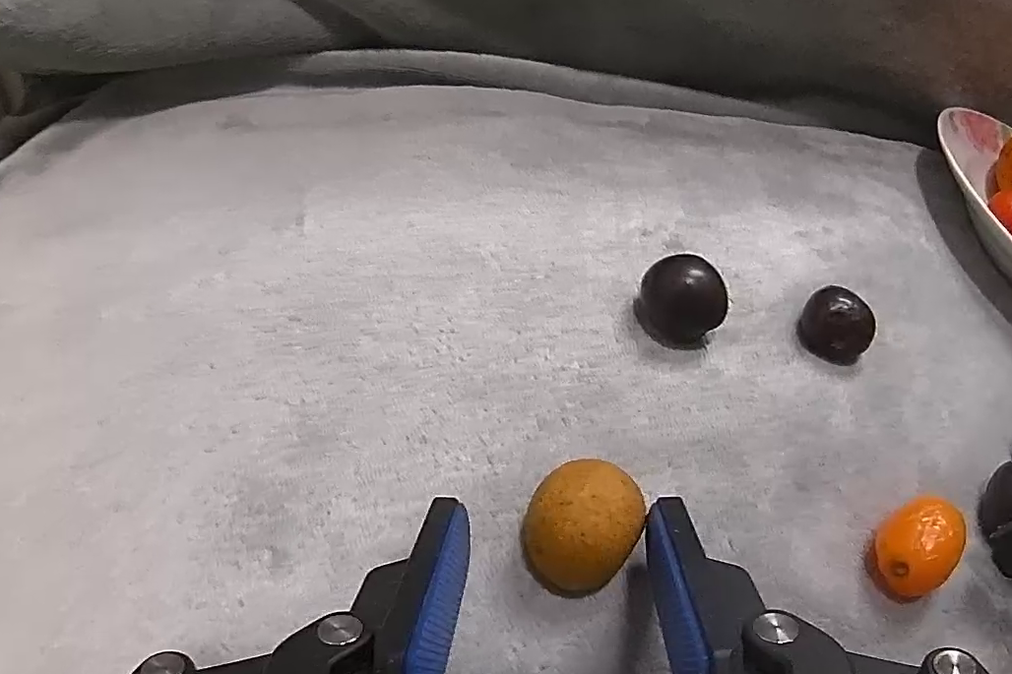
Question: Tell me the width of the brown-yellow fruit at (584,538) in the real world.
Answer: 2.3 centimetres

